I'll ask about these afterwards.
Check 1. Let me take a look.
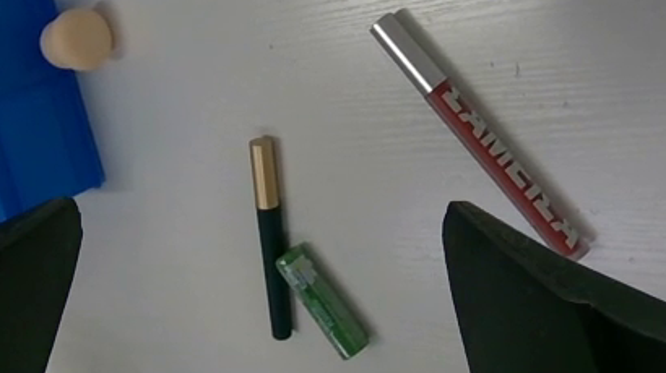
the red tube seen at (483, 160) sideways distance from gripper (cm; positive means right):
9
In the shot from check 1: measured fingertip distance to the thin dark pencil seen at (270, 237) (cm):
22
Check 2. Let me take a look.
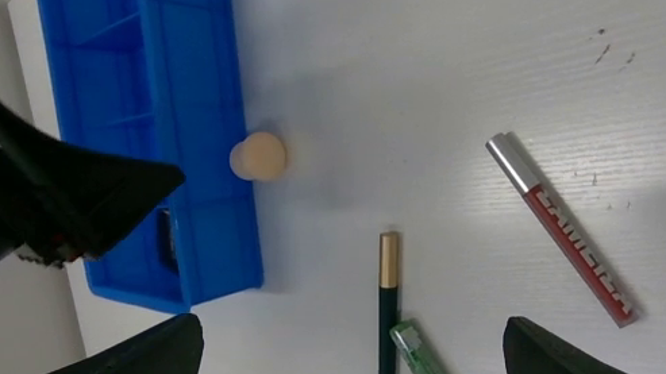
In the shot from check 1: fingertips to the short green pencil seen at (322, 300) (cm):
22
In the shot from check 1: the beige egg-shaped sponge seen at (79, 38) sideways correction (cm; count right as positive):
-13
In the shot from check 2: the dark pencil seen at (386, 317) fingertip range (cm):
25
